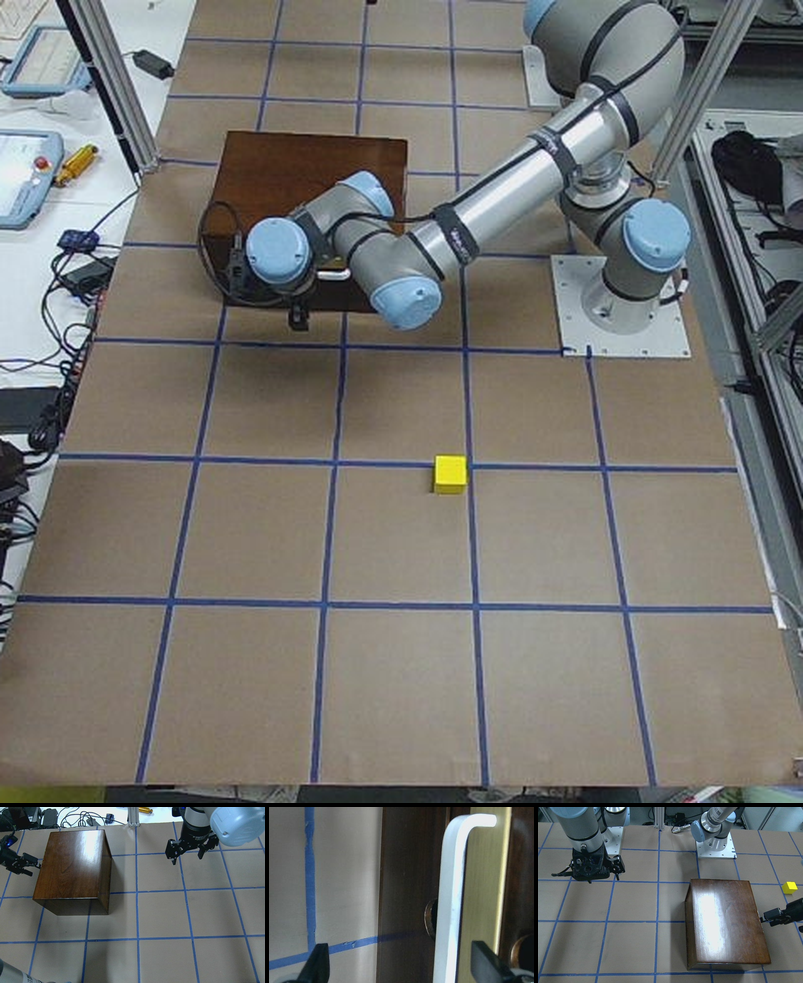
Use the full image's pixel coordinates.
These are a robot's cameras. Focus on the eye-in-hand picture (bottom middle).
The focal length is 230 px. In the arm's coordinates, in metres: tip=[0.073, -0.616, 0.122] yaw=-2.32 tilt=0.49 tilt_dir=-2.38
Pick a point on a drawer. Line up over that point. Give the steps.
Drawer: at (411, 868)
Spot straight below the gripper: (340, 900)
Offset right in the image ~ 0.058 m
Offset up in the image ~ 0.042 m
Image right, in the arm's axes = (cos(yaw), sin(yaw)) = (cos(-2.32), sin(-2.32)) = (-0.681, -0.732)
Image up, in the arm's axes = (-sin(yaw), cos(yaw)) = (0.732, -0.681)
Move = offset right * image right + offset up * image up = 0.058 * (-0.681, -0.732) + 0.042 * (0.732, -0.681) = (-0.009, -0.071) m
New position = tip + move = (0.073, -0.616) + (-0.009, -0.071) = (0.064, -0.687) m
Length of the move = sqrt((-0.009)**2 + (-0.071)**2) = 0.072 m
Lined up already (within 0.02 m)? 0.072 >= 0.02, so no
